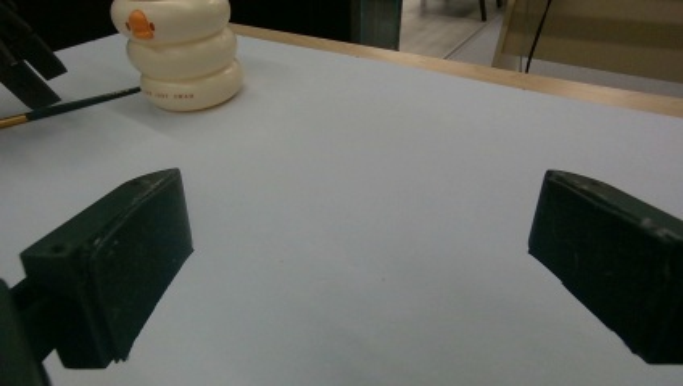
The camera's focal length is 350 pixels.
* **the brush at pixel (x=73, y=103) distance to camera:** 37 centimetres.
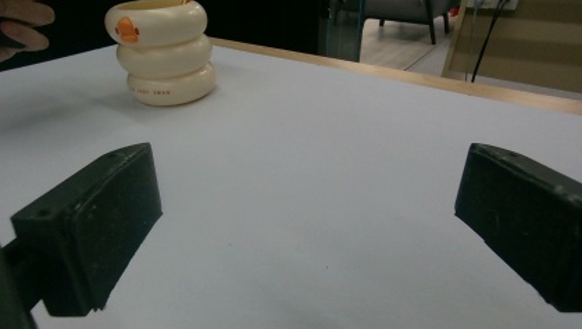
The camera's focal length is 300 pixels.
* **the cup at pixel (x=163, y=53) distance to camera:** 31 centimetres.
